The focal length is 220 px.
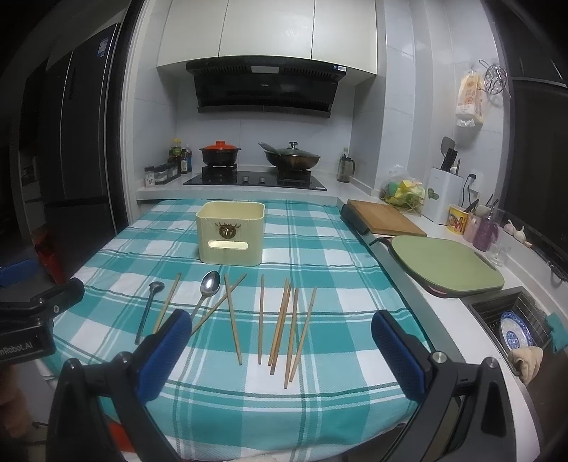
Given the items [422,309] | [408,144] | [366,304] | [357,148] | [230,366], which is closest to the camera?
[230,366]

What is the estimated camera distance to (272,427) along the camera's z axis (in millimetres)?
201

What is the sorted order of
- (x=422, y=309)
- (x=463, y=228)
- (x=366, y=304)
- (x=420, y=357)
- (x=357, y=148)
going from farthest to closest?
(x=357, y=148), (x=463, y=228), (x=366, y=304), (x=422, y=309), (x=420, y=357)

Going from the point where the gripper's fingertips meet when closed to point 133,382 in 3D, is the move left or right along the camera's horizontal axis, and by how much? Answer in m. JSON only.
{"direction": "left", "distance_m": 0.052}

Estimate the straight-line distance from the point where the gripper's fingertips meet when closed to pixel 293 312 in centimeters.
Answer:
28.3

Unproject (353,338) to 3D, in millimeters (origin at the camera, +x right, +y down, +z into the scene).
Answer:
(127, 163, 343)

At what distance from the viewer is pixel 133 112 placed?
2.398 feet

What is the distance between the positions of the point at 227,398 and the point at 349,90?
1708mm

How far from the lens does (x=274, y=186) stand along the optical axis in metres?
1.048

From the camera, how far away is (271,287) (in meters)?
0.463

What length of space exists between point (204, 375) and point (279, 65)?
1279 millimetres

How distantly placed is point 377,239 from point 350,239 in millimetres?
142

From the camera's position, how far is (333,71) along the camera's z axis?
86.3cm

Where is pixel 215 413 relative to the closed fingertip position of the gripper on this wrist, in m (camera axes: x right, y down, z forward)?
(-0.083, 0.177, 0.078)

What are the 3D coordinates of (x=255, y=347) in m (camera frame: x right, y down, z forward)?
(-0.040, 0.161, 0.320)

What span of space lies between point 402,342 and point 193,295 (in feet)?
1.352

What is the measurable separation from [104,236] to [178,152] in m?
0.712

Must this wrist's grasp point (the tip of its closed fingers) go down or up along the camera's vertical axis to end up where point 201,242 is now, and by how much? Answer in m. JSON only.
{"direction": "up", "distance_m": 0.043}

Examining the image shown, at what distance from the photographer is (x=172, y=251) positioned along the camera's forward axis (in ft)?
1.813

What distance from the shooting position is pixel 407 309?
15.82 inches

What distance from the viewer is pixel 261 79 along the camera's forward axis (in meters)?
1.011

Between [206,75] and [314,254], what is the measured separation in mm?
1211

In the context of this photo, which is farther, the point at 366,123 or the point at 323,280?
the point at 366,123

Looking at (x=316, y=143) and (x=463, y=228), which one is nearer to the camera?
(x=463, y=228)

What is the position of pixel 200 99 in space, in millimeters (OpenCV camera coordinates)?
(-511, -930, 1093)

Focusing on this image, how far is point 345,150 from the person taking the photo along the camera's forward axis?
1.368 meters

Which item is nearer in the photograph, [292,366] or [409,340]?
[409,340]
